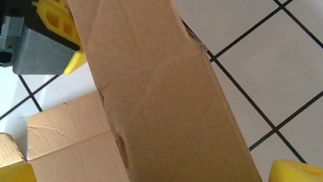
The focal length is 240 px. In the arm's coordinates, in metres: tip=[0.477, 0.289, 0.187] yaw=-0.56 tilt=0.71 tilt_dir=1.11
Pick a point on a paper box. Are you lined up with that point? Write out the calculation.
Paper box: pixel (73, 180)
Spot straight below the gripper: (150, 174)
Offset right in the picture: about -0.101 m
Offset up in the picture: about -0.025 m
Picture right, in the arm's axes = (cos(yaw), sin(yaw)) = (cos(-0.56), sin(-0.56)) = (0.847, -0.531)
Picture up, in the arm's axes = (-sin(yaw), cos(yaw)) = (0.531, 0.847)
Move = offset right * picture right + offset up * picture up = -0.101 * (0.847, -0.531) + (-0.025) * (0.531, 0.847) = (-0.099, 0.032) m
New position = tip + move = (0.477, 0.289) + (-0.099, 0.032) = (0.378, 0.321) m
Distance to move = sqrt((-0.099)^2 + 0.032^2) = 0.104 m
Lined up (within 0.02 m)? 0.104 >= 0.02, so no
